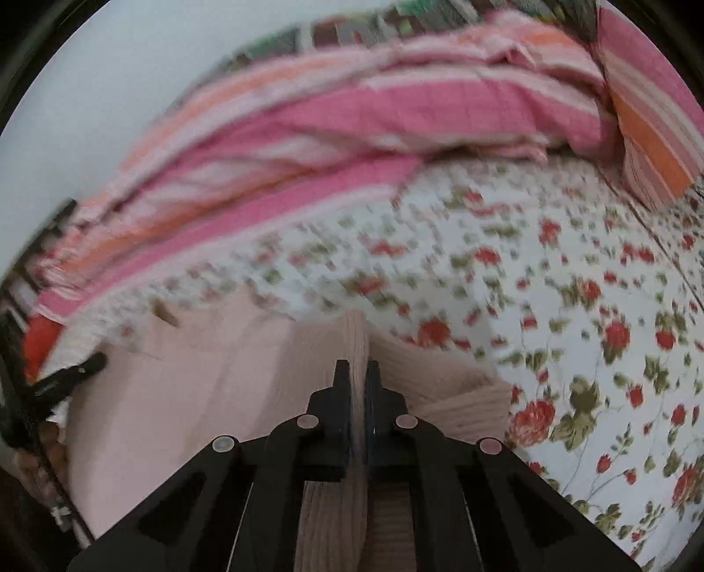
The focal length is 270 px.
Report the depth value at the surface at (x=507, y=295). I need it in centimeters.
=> 15 centimeters
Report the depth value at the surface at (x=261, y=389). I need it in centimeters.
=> 14 centimeters
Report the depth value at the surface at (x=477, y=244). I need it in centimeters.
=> 19 centimeters
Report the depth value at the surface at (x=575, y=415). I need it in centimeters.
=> 8 centimeters
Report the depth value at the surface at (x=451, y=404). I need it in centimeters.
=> 11 centimeters
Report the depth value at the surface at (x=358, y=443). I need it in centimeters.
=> 8 centimeters
